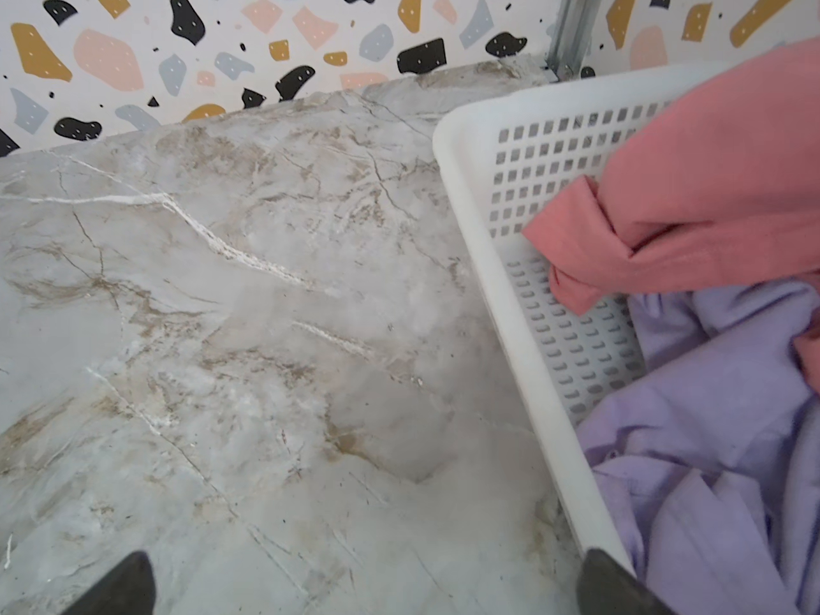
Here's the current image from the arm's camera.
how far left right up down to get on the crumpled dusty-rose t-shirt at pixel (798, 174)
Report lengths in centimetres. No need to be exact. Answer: right 18cm, then up 6cm
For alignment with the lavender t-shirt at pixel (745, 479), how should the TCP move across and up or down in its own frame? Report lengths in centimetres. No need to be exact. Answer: right 19cm, then down 7cm
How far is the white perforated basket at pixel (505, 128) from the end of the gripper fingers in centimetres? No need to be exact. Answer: 27cm
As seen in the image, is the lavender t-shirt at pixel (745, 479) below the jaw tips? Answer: no
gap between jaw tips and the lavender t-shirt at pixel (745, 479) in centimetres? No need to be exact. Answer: 22cm
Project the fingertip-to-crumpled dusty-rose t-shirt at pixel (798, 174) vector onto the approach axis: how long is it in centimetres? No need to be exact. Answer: 12cm
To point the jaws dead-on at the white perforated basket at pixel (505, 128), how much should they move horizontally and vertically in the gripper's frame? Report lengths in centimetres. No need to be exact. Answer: right 9cm, then up 7cm
